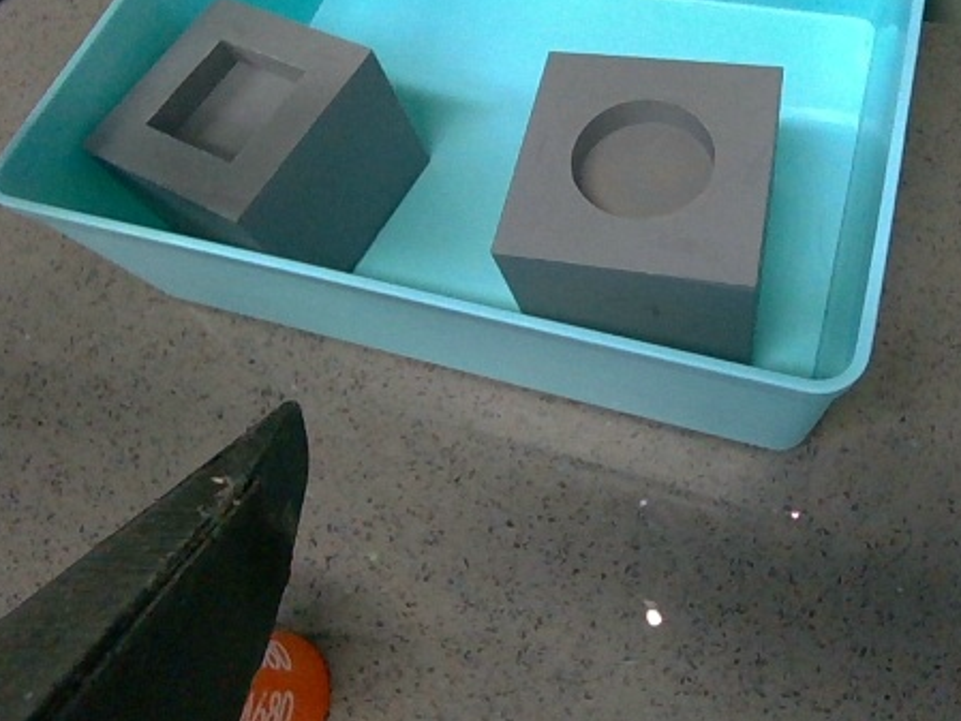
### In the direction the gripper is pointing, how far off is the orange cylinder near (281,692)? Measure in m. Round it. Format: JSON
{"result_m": 0.09}

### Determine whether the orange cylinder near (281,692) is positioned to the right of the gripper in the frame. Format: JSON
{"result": false}

